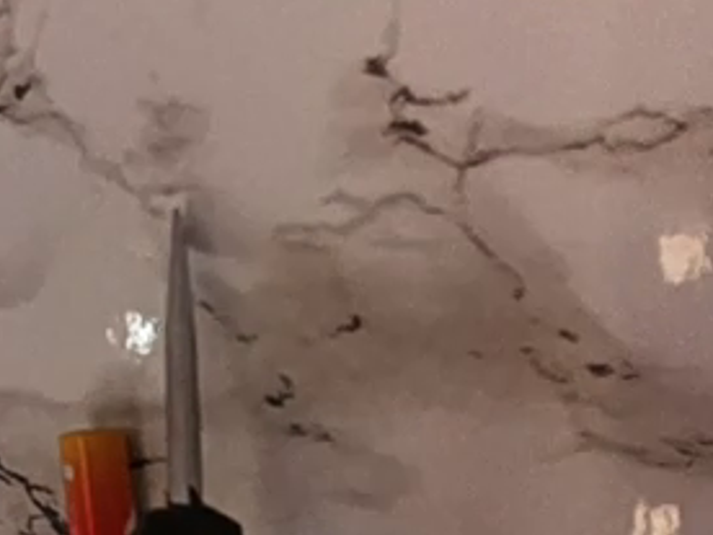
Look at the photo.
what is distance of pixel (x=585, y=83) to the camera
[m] Around 0.110 m.
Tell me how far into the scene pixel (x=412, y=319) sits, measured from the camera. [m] Around 0.116 m.
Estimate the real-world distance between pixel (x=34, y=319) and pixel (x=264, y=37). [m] Around 0.059 m.
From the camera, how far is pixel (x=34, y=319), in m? Around 0.140 m.
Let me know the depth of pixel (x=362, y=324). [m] Around 0.118 m.
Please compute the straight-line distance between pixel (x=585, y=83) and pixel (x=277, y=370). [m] Around 0.056 m.
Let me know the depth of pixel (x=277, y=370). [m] Around 0.122 m.
